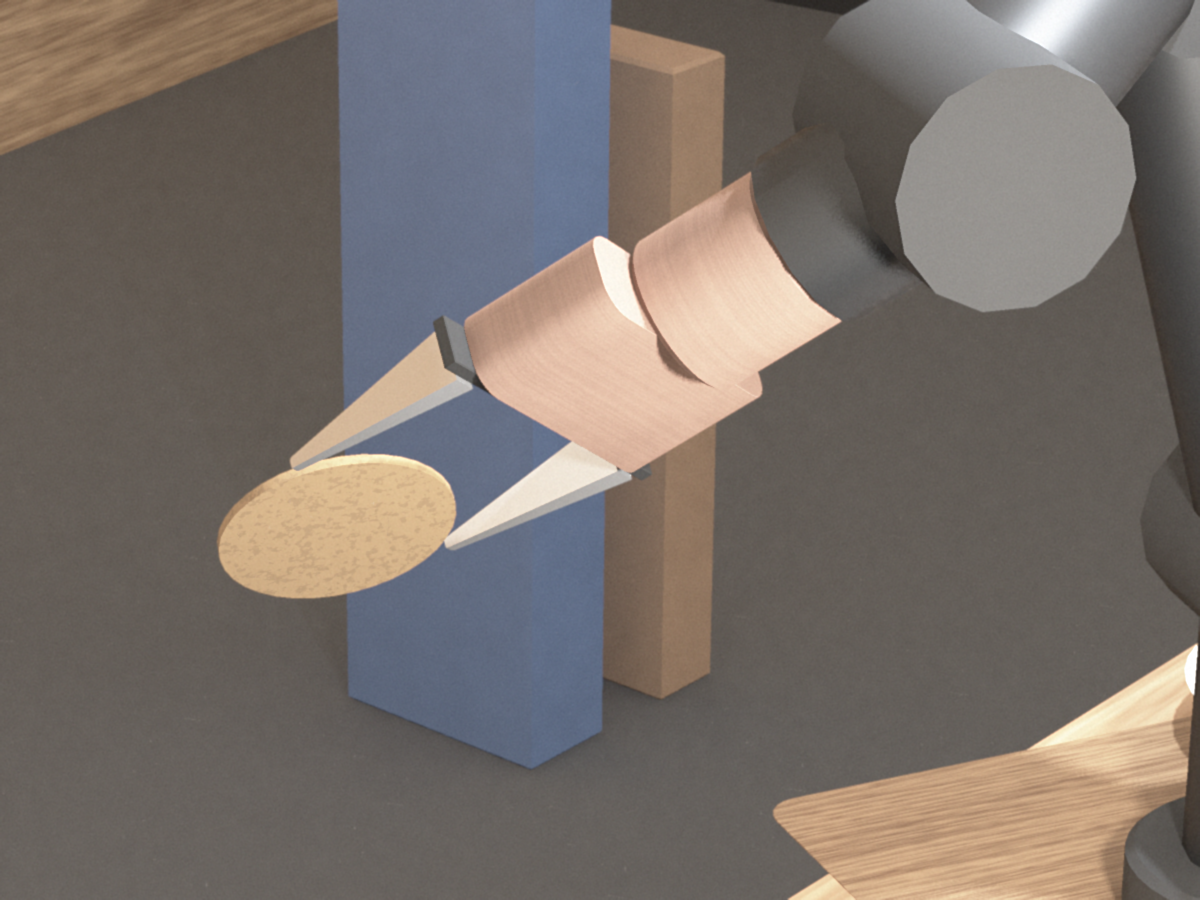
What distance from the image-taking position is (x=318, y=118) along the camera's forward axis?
202.41 inches

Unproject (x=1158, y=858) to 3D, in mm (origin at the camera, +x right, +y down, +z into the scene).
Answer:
(252, 184, 1780)

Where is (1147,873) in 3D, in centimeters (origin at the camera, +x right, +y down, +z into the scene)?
(24.6, 19.0, 177.0)

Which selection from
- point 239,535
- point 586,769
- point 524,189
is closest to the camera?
point 239,535

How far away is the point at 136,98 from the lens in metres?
5.202

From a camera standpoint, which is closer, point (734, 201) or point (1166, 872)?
point (734, 201)

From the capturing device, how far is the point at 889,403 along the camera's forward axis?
4264 mm

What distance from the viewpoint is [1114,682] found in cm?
364.6

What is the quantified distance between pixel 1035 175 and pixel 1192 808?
17.70 inches

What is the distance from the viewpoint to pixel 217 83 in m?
5.273

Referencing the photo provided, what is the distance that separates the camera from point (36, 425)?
4.181 meters

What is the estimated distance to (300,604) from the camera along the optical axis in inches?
148.86

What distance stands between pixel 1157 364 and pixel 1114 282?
0.258m

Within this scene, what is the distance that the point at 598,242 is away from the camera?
1.487 m

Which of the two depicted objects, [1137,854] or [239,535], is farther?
[1137,854]

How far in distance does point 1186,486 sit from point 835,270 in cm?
33.3

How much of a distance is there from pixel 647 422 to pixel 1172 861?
1.287 ft
